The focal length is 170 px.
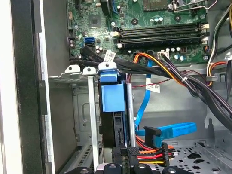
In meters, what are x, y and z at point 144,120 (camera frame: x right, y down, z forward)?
(0.053, 0.063, 0.318)

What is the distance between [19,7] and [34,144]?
4.85 inches

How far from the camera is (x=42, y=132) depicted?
0.152m

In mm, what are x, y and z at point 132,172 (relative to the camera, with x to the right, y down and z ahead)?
(11, 58, 114)

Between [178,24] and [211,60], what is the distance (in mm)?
82

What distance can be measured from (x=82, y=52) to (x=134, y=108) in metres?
0.139

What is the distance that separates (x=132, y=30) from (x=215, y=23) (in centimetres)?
15.0

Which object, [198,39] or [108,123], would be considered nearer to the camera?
[108,123]

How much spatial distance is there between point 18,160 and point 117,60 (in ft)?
0.916

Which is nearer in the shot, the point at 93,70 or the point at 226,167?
the point at 93,70

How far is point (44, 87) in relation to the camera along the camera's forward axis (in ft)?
0.509

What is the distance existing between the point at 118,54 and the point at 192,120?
0.598 feet

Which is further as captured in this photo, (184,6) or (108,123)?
(184,6)

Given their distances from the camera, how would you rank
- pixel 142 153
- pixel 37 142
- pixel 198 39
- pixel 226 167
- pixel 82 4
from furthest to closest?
pixel 82 4 > pixel 198 39 > pixel 226 167 > pixel 142 153 > pixel 37 142

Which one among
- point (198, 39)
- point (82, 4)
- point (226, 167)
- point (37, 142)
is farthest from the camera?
point (82, 4)

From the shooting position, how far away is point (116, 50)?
0.995 feet

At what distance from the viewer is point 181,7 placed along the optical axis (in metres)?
0.296

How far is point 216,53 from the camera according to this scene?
0.980 ft

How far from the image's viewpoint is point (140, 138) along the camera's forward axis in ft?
0.718

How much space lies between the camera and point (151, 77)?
0.261m

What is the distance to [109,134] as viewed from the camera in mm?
168

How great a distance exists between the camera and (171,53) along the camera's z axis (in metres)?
0.298

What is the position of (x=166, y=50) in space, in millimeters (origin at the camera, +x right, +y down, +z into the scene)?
(86, -62, 289)
